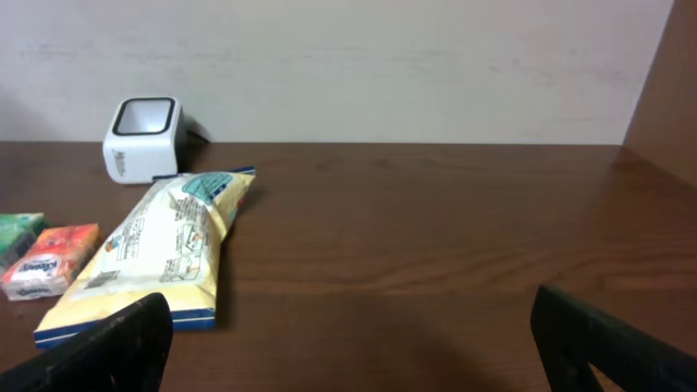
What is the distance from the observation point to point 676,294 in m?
0.328

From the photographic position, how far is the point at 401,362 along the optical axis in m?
0.265

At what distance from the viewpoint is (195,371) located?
255mm

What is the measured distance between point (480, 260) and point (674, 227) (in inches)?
10.43

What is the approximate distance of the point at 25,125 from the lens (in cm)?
58.1

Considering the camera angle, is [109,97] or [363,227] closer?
[363,227]

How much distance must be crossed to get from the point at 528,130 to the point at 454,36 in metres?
0.223

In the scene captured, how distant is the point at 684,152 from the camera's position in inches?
21.23

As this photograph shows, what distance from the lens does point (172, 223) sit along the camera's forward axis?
322mm

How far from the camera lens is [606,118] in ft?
2.056

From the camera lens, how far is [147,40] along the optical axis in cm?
52.3

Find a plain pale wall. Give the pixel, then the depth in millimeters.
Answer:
[382,65], 561 millimeters

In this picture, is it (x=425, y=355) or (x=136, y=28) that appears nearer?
(x=425, y=355)

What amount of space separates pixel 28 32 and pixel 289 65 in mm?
376

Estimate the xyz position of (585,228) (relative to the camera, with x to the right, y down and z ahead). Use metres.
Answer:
(0.287, 0.040, 0.419)

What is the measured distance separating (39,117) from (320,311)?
59.7cm

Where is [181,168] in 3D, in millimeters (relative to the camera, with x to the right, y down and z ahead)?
(-233, -37, 500)
